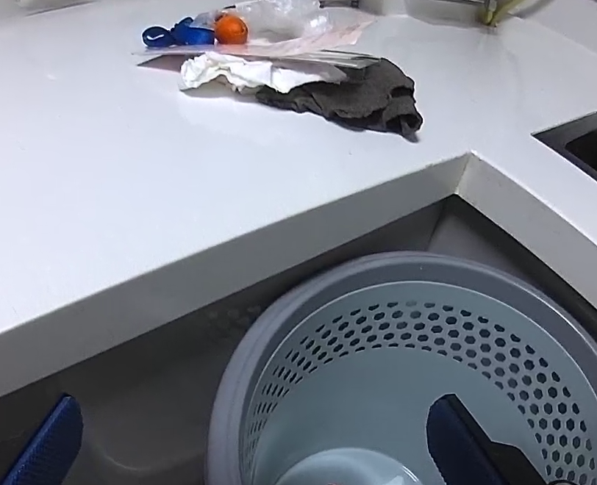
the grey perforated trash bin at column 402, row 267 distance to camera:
28.9cm
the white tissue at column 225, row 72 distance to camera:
27.8cm
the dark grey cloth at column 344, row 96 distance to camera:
29.1cm
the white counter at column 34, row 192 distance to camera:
19.6cm
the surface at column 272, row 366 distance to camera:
24.9cm
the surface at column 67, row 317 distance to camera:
15.2cm
